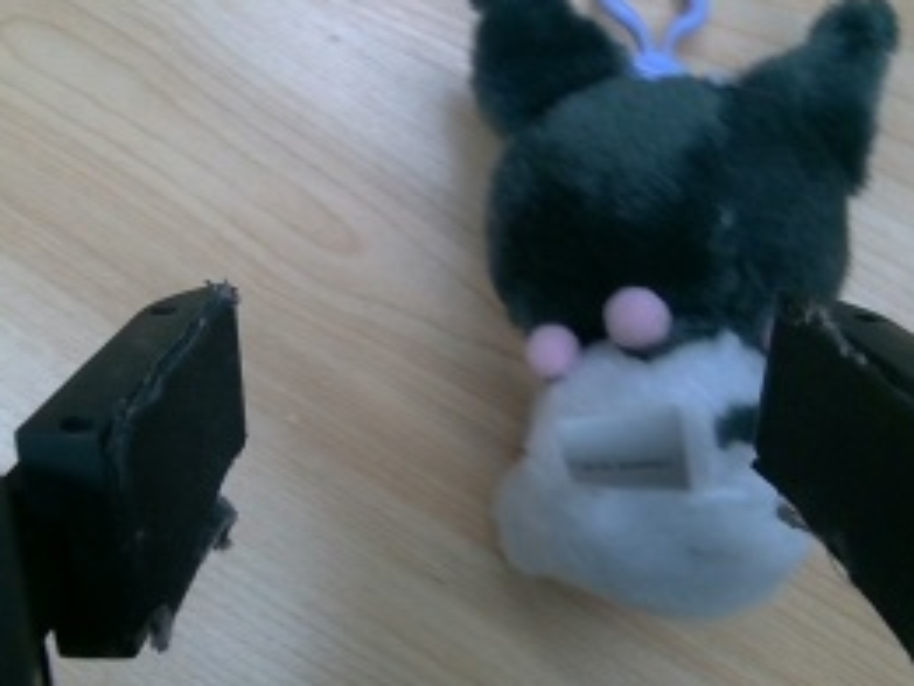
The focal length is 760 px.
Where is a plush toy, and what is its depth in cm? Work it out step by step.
Pixel: (677, 180)
Edges: (576, 584), (664, 77)
Apparent size = √((664 - 576)² + (584 - 77)²) = 515 px
Real size ≈ 9.1 cm
Distance from the camera = focal length · real size / apparent size = 760 · 9.1 / 515 = 13.4 cm
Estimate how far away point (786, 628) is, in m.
0.164
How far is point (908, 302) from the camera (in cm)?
18.0
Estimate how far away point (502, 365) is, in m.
0.173
